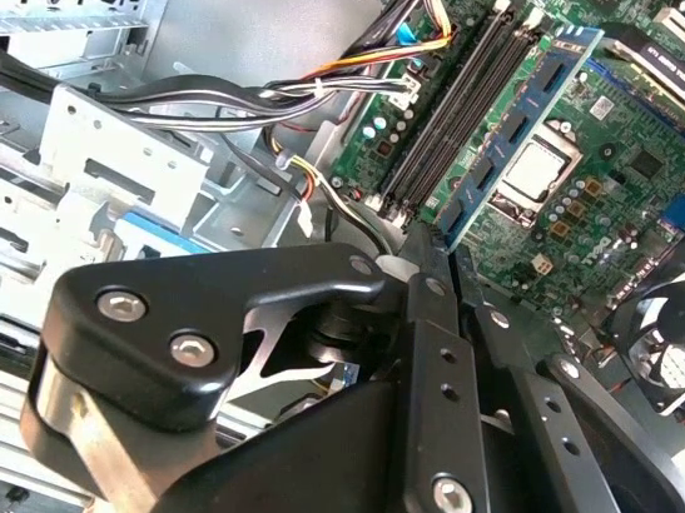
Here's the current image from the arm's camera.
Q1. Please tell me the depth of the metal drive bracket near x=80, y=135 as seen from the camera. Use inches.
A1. 7.5 inches or so.

